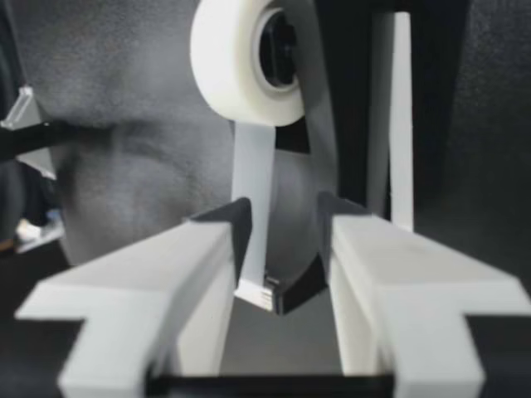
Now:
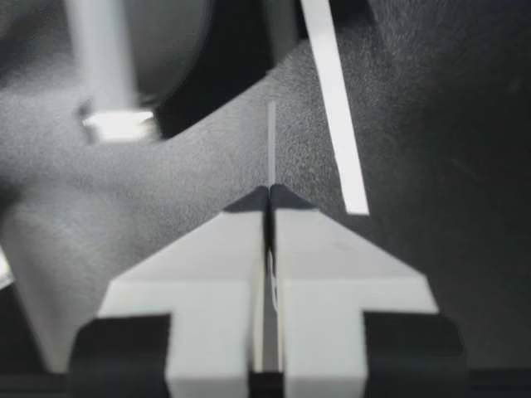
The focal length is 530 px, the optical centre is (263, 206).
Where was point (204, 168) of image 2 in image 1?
hidden
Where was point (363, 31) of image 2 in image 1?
[433, 234]
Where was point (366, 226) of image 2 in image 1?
hidden
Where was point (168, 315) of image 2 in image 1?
on the gripper
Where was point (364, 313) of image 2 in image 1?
on the gripper
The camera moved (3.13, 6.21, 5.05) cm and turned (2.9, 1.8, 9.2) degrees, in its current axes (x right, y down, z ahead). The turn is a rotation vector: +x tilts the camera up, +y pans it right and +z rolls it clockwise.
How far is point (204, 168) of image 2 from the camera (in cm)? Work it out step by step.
Match in image 1: hidden, so can't triangulate
Estimated depth ≈ 22.3 cm
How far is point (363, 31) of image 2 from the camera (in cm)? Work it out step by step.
Match in image 1: (433, 234)
Lens distortion: small
Corrected for the turn = (433, 234) rotated by (-2.9, -1.8, -9.2) degrees = (420, 234)
Shift in y = 234 − 31 = 203 px
Pixels from centre = 234 − 206 = 28 px
Depth = (focal length × move down − pixels from centre × move ahead) / shift = (530 × 6.21 − 28 × 5.05) / 203 = (3291.3 − 141.4) / 203 = 3149.9 / 203 = 15.5 cm
